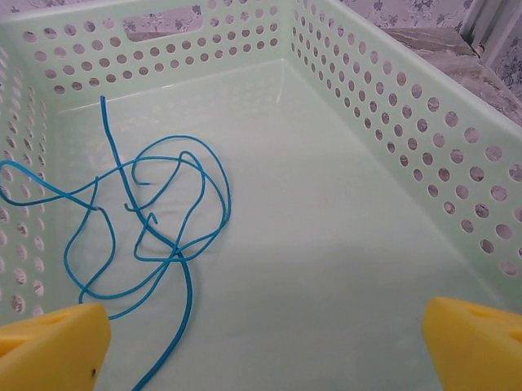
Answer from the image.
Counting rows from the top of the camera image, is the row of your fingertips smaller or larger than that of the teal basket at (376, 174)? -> larger
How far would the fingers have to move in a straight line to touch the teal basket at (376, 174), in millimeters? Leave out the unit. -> 174
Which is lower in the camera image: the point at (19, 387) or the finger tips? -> the point at (19, 387)
